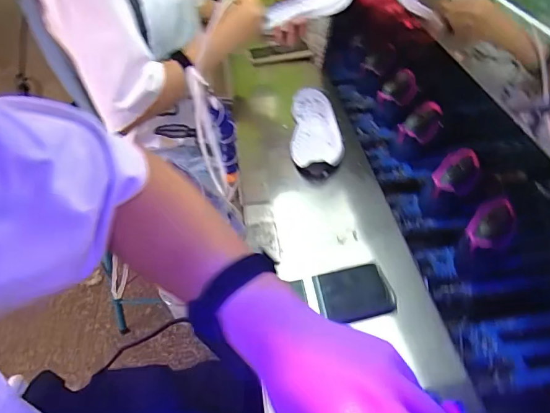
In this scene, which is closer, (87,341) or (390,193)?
(390,193)

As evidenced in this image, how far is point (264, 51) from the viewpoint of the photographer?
46.86 inches

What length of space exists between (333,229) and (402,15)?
1165 mm

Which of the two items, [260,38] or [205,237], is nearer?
[205,237]

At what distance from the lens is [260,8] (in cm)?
83.0

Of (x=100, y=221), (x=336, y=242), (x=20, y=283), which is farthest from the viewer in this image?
(x=336, y=242)

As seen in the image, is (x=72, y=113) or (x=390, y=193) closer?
(x=72, y=113)

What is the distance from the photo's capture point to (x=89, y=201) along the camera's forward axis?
31.4 cm

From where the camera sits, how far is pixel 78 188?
0.311 metres

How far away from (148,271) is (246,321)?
0.335 feet

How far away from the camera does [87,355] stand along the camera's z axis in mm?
1384

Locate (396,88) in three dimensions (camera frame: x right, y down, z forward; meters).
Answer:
(0.286, -0.273, 0.959)

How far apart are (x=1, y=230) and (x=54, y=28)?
23.64 inches

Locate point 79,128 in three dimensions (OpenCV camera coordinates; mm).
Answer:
(-152, -60, 340)

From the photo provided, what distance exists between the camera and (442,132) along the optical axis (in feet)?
3.386

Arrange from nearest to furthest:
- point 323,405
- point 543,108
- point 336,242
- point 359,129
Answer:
point 323,405 < point 336,242 < point 543,108 < point 359,129

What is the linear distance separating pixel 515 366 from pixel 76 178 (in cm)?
55.9

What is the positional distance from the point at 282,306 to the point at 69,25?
605mm

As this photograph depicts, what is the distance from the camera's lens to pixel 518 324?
564 millimetres

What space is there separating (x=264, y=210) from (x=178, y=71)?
11.48 inches

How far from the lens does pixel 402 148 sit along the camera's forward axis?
2.897ft

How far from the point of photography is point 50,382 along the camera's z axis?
0.571 meters

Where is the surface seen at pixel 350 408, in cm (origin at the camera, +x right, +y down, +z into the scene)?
(4.4, 11.5, 23.1)
